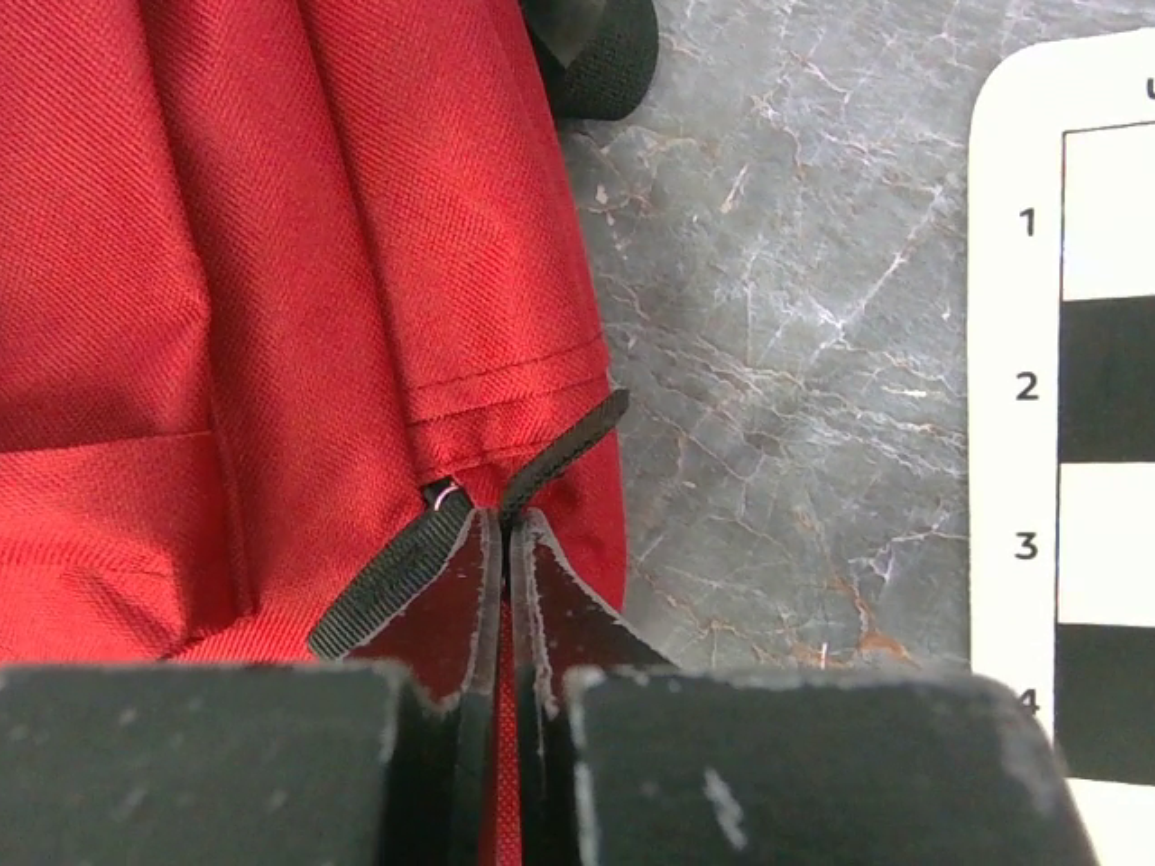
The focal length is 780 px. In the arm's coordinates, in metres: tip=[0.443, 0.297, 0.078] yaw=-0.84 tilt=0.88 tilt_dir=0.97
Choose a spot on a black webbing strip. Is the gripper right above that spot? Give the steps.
Black webbing strip: pixel (569, 444)
Where the gripper would land: (577, 487)
Offset right in the image ≈ 0.013 m
Offset up in the image ≈ 0.015 m
Image right, in the arm's axes = (cos(yaw), sin(yaw)) = (cos(-0.84), sin(-0.84)) = (0.667, -0.745)
Image up, in the arm's axes = (-sin(yaw), cos(yaw)) = (0.745, 0.667)
Move = offset right × image right + offset up × image up = 0.013 × (0.667, -0.745) + 0.015 × (0.745, 0.667) = (0.020, 0.000) m
New position = tip + move = (0.443, 0.297) + (0.020, 0.000) = (0.463, 0.297) m
Distance to move = √(0.020² + 0.000²) = 0.02000 m
Lined up (within 0.02 m)? 0.02000 ≥ 0.02, so no
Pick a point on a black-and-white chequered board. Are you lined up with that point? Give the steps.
Black-and-white chequered board: pixel (1137, 381)
Where the gripper would land: (577, 487)
Offset right in the image ≈ 0.128 m
Offset up in the image ≈ 0.028 m
Image right, in the arm's axes = (cos(yaw), sin(yaw)) = (cos(-0.84), sin(-0.84)) = (0.667, -0.745)
Image up, in the arm's axes = (-sin(yaw), cos(yaw)) = (0.745, 0.667)
Move = offset right × image right + offset up × image up = 0.128 × (0.667, -0.745) + 0.028 × (0.745, 0.667) = (0.106, -0.077) m
New position = tip + move = (0.443, 0.297) + (0.106, -0.077) = (0.549, 0.220) m
Distance to move = √(0.106² + (-0.077)²) = 0.131 m
Lined up (within 0.02 m)? 0.131 ≥ 0.02, so no
